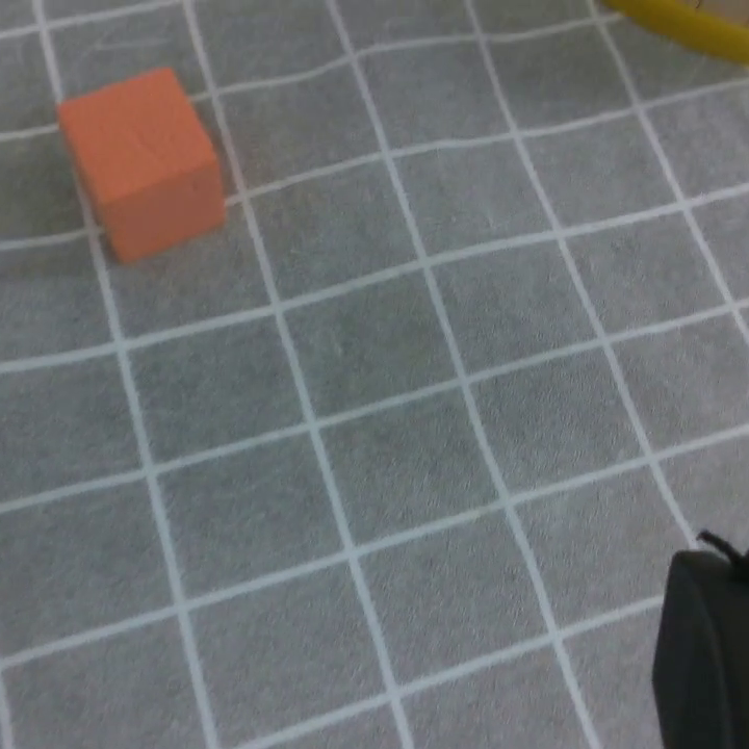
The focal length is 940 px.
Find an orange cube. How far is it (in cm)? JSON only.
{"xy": [140, 161], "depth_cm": 26.2}
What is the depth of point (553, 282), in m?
0.31
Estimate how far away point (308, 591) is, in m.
0.26
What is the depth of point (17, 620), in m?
0.25
